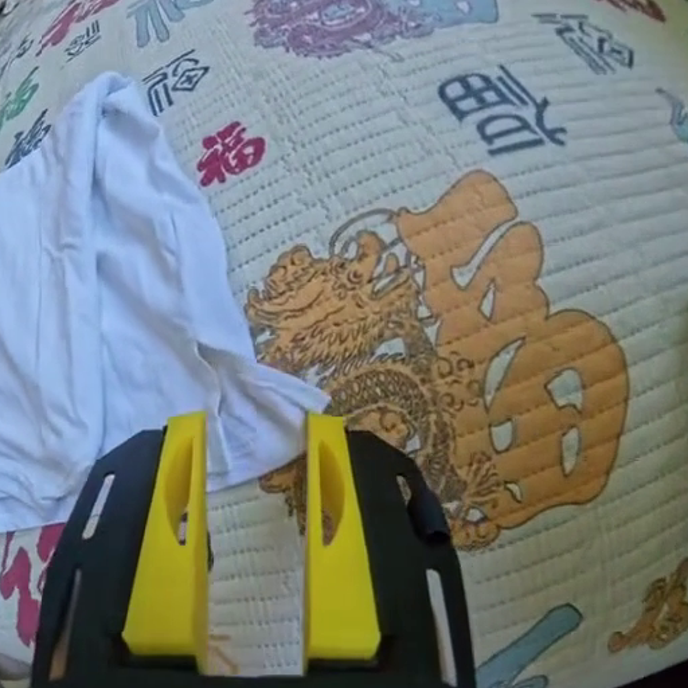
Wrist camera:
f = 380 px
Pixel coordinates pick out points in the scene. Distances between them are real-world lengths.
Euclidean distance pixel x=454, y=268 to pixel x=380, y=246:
3.0 centimetres
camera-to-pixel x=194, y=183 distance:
18.2 centimetres
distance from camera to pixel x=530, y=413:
13.2 centimetres
